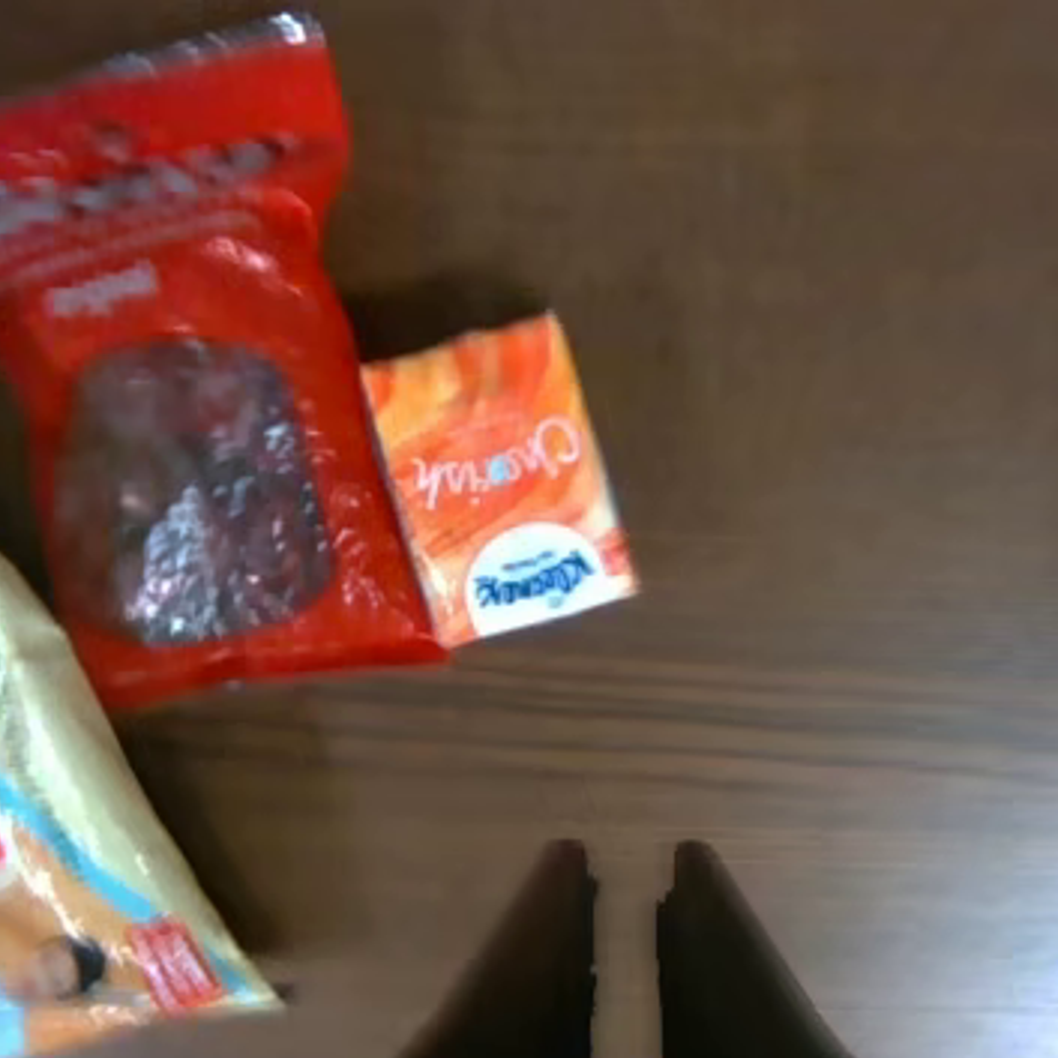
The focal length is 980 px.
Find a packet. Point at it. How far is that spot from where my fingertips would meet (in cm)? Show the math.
Where the fingertips would meet: pixel (618, 893), depth ≈ 9.5 cm
Packet: pixel (121, 196), depth ≈ 24.0 cm
Forward = object depth - fingertip depth = 24.0 - 9.5 = 14.5 cm
Right of the fingertips ≈ -12.4 cm
Down from the fingertips ≈ -11.9 cm
Straight-line distance = √(forward² + right² + down²) = √(14.5² + (-12.4)² + (-11.9)²) = 22.5 cm
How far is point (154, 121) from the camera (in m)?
0.24
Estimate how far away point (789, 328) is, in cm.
27.2
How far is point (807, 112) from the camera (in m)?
0.27
